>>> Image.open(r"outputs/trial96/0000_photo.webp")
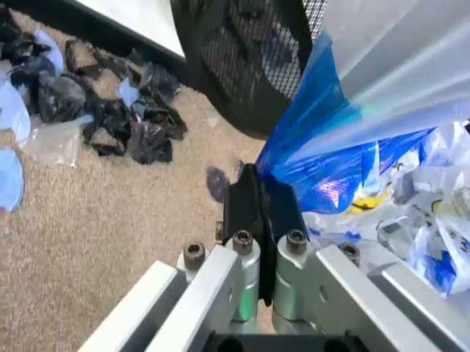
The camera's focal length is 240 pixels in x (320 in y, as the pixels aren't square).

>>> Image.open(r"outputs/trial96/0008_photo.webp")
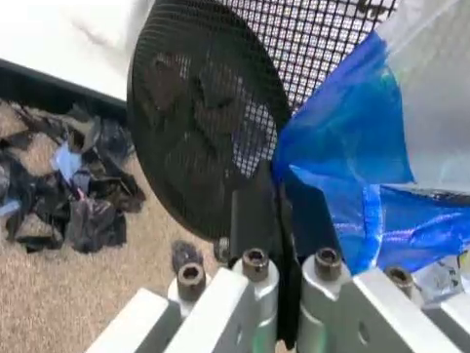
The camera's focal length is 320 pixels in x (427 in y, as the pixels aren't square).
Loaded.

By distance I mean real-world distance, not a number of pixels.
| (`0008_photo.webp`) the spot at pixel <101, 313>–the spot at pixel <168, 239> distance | 14.0 cm. |
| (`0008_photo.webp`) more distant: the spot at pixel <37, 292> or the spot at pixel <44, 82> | The spot at pixel <44, 82>. |
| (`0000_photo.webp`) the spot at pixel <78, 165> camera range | 32.6 cm. |
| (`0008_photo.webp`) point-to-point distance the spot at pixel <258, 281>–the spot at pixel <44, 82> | 45.4 cm. |
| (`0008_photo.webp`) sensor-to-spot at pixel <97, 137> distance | 49.2 cm. |
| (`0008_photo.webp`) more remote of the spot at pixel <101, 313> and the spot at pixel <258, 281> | The spot at pixel <101, 313>. |
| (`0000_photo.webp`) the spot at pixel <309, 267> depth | 8.1 cm. |
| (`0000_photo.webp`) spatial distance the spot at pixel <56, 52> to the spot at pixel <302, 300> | 42.4 cm. |
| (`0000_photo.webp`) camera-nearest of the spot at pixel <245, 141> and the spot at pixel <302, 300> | The spot at pixel <302, 300>. |
